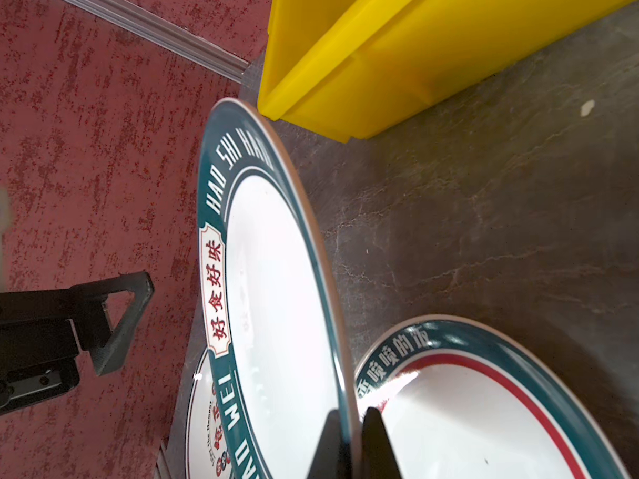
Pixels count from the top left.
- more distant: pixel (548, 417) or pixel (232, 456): Pixel (232, 456).
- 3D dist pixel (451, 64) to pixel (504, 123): 5 cm.
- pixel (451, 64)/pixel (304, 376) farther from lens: Pixel (451, 64).
